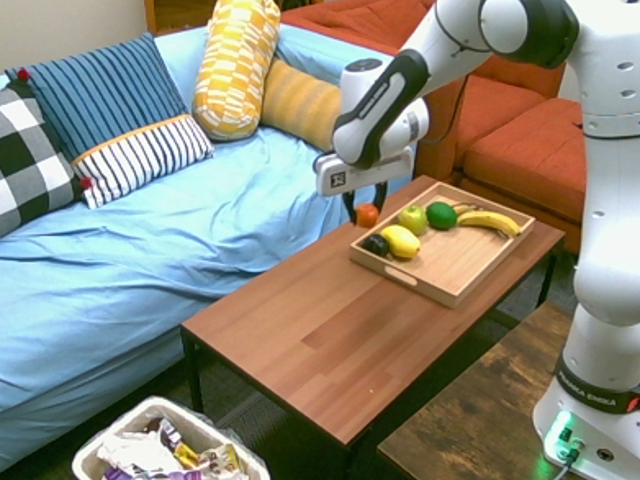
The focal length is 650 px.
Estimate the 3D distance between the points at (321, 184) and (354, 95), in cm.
19.5
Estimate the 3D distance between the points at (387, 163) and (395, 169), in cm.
2.5
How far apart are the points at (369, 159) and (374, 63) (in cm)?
19.5
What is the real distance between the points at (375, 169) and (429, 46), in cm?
38.2
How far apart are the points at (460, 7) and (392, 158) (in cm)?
44.0
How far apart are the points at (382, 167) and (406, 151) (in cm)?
5.8
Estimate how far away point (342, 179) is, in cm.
127.5
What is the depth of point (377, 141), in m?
1.057
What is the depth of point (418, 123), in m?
1.119
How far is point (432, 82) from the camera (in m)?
0.955
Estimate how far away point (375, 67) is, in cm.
113.9
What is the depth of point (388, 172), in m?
1.304
